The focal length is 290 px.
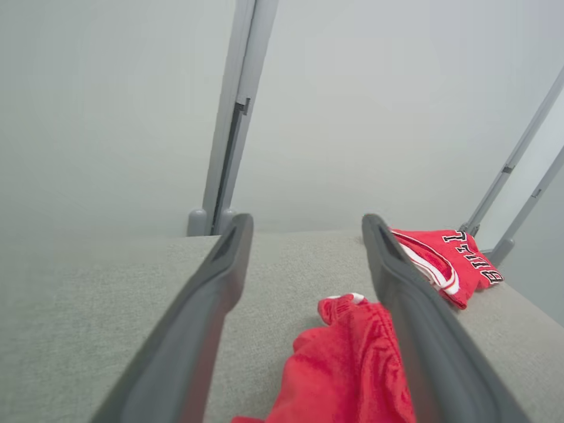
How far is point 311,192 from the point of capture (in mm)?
763

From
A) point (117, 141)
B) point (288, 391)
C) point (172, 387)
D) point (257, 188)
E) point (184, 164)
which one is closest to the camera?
point (172, 387)

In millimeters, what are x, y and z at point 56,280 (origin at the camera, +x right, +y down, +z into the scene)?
(-207, 63, 285)

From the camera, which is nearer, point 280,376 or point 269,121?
point 280,376

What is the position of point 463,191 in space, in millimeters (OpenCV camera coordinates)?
(685, -76, 1013)

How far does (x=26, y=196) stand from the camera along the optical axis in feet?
1.755

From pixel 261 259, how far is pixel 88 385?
0.207 metres

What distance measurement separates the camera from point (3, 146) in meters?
0.485

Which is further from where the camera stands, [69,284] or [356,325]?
[69,284]

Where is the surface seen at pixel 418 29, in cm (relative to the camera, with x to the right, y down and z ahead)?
(31.5, -42.4, 61.7)

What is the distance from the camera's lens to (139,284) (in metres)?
0.298

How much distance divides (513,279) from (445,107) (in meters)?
0.739

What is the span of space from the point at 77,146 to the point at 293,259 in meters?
0.425

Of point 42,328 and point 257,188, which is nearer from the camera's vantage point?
point 42,328

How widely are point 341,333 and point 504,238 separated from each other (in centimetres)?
121.8

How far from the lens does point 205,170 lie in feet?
2.056

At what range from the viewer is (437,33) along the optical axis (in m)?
0.638

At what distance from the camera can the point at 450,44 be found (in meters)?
0.667

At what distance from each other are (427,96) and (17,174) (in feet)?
2.930

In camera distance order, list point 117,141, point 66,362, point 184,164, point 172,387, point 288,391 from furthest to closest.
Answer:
point 184,164, point 117,141, point 66,362, point 288,391, point 172,387

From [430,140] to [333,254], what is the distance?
60.5 cm

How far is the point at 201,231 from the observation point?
0.686 meters

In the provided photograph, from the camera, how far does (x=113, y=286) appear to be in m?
0.290
